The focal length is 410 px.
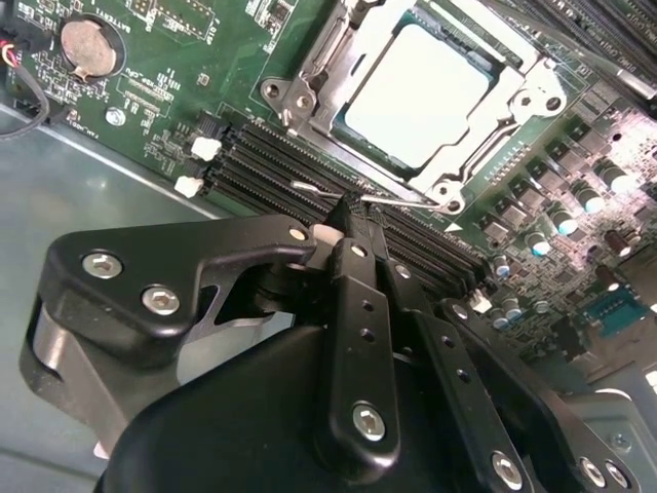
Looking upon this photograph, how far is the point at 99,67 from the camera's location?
154 millimetres

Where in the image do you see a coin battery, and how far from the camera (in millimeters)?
(90, 46), 150 millimeters

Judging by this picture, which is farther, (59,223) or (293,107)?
(59,223)

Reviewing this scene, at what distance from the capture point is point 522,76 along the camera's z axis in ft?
0.48

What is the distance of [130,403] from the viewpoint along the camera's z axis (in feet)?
0.21

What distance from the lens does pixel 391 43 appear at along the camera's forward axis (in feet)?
0.47

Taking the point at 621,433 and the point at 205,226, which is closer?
the point at 205,226

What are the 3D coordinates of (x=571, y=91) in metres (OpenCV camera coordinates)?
(0.093, -0.058, 0.153)

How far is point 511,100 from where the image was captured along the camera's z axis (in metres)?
0.15

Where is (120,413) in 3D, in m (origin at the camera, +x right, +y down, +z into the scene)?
(-0.031, 0.026, 0.061)

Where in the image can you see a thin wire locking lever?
(406, 201)

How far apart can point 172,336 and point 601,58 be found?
0.17 metres

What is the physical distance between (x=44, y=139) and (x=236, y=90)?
86 mm

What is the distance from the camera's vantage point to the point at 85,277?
6.6 cm

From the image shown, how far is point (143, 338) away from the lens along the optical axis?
6.5cm

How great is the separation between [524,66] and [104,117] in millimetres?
170

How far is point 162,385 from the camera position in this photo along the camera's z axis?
0.07 meters

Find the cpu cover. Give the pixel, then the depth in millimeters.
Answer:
(310, 95), 154 millimeters

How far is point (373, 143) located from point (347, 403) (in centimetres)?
11.9

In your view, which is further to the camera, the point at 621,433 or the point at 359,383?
the point at 621,433
